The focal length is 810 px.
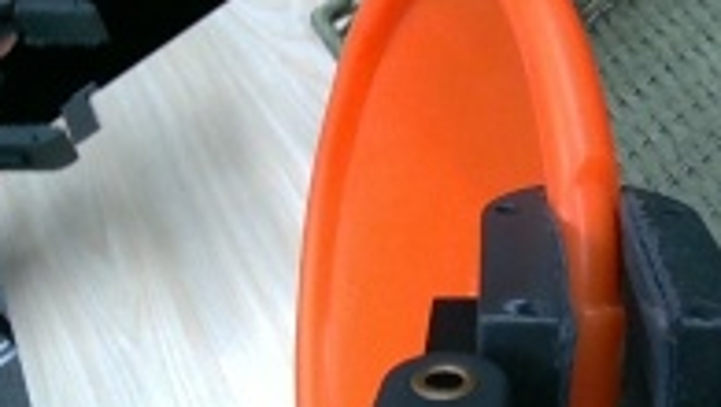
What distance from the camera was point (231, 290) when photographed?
1.557 feet

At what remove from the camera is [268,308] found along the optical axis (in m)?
0.456

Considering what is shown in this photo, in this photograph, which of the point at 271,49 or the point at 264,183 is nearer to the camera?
the point at 264,183

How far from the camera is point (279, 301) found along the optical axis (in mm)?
456

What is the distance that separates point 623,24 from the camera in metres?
0.441

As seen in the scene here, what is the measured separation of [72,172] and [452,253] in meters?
0.448

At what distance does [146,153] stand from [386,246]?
0.380m

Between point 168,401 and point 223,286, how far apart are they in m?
0.068

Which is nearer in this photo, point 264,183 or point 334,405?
point 334,405

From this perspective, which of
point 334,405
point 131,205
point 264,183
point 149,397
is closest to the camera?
point 334,405

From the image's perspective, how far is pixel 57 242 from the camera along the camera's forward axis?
563mm

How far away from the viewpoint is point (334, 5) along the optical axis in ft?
1.230

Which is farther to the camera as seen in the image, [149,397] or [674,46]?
[149,397]

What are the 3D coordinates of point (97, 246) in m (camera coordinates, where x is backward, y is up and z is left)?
(-0.543, -0.027, 0.162)

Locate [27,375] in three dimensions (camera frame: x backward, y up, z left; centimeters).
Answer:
(-51.0, -10.0, 19.0)

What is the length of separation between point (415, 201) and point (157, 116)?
0.406 m

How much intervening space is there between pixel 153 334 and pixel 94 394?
44 mm

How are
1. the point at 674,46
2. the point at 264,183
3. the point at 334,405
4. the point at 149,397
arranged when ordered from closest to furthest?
the point at 334,405
the point at 674,46
the point at 149,397
the point at 264,183

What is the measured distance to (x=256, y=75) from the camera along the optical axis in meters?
0.567

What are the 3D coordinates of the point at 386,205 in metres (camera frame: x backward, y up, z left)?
(-0.225, 0.000, -0.008)

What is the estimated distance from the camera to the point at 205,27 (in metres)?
0.622

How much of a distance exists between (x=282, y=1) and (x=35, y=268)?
0.798 feet

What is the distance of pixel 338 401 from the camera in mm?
238
